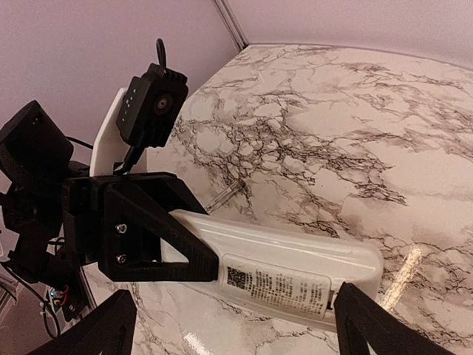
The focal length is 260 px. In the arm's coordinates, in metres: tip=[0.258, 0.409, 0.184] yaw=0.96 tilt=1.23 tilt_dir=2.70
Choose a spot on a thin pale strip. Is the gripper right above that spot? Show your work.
Thin pale strip: pixel (224, 194)
Where the gripper would land: (263, 315)
Error right in the image ~ -0.094 m
Error up in the image ~ 0.205 m
Image right, in the arm's axes = (cos(yaw), sin(yaw)) = (cos(0.96), sin(0.96)) = (0.574, 0.819)
Image up, in the arm's axes = (-sin(yaw), cos(yaw)) = (-0.819, 0.574)
Move = error right * image right + error up * image up = -0.094 * (0.574, 0.819) + 0.205 * (-0.819, 0.574) = (-0.222, 0.041) m
New position = tip + move = (0.258, 0.409) + (-0.222, 0.041) = (0.036, 0.450) m
Length of the move = sqrt((-0.222)**2 + 0.041**2) = 0.226 m
Lined up (within 0.02 m)? 0.226 >= 0.02, so no
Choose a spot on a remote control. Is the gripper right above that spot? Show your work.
Remote control: pixel (295, 270)
Where the gripper would land: (263, 315)
Error right in the image ~ 0.023 m
Error up in the image ~ 0.015 m
Image right, in the arm's axes = (cos(yaw), sin(yaw)) = (cos(0.96), sin(0.96)) = (0.574, 0.819)
Image up, in the arm's axes = (-sin(yaw), cos(yaw)) = (-0.819, 0.574)
Move = error right * image right + error up * image up = 0.023 * (0.574, 0.819) + 0.015 * (-0.819, 0.574) = (0.001, 0.027) m
New position = tip + move = (0.258, 0.409) + (0.001, 0.027) = (0.259, 0.436) m
Length of the move = sqrt(0.001**2 + 0.027**2) = 0.027 m
Lined up (within 0.02 m)? 0.027 >= 0.02, so no
